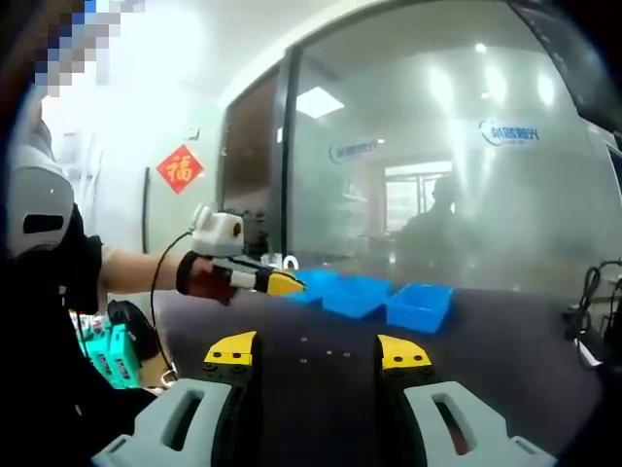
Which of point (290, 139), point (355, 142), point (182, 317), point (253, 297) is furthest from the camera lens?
point (290, 139)

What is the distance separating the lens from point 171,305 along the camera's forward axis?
41.3 cm

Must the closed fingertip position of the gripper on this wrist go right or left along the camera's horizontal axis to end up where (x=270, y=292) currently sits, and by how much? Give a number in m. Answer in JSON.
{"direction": "left", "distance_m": 0.076}

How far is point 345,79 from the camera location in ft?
2.548

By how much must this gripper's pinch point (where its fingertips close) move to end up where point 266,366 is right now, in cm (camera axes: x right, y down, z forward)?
(-9.0, 12.3, 11.9)

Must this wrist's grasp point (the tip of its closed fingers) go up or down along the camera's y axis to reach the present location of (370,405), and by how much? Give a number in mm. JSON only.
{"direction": "down", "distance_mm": 126}

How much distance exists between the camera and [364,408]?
166 mm

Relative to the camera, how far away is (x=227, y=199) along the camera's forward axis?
167.2 cm

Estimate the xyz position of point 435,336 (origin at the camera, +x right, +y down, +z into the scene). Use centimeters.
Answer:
(20.6, 17.3, 30.4)

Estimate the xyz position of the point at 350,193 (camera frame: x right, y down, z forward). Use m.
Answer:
(0.116, -0.192, 0.820)

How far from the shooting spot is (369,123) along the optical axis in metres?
0.733

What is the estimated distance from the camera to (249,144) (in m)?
1.420

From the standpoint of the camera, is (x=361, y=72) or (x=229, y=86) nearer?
(x=361, y=72)

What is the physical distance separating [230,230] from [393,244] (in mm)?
592

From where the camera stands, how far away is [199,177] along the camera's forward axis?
1.525m

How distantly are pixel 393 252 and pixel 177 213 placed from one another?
1.658 m

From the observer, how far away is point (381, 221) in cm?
74.3

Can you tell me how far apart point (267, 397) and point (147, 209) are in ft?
5.815

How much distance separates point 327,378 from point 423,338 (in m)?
0.192

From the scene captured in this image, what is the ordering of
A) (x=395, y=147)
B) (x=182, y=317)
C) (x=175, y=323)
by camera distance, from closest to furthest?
(x=175, y=323) < (x=182, y=317) < (x=395, y=147)

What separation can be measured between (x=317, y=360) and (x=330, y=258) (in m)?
0.648

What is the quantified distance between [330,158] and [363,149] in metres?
0.169

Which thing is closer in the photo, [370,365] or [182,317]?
[370,365]

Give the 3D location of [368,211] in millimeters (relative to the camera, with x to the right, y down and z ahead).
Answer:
(180, -111, 774)

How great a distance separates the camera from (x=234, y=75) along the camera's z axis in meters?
1.530

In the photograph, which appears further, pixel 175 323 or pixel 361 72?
pixel 361 72

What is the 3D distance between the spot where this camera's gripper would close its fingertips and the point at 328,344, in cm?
22.1
